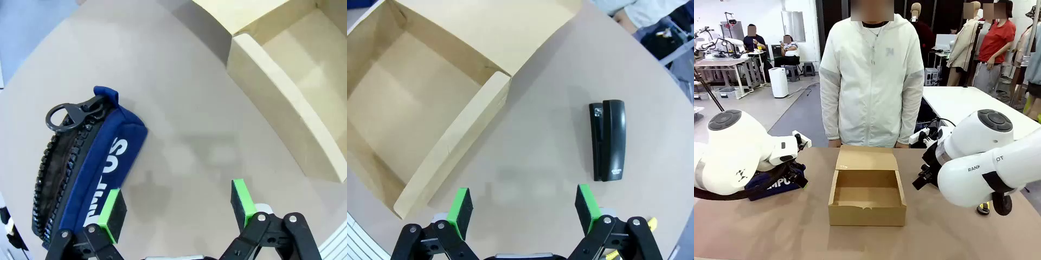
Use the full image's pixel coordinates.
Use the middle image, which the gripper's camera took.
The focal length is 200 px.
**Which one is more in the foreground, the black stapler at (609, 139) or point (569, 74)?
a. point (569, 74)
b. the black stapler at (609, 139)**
b

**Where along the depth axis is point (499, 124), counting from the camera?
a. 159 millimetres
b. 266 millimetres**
b

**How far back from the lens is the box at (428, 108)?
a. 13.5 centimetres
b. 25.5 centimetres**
b

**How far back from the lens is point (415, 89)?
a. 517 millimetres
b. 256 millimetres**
b

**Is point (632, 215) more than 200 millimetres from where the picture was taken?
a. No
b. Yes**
b

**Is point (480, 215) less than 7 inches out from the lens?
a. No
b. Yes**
a

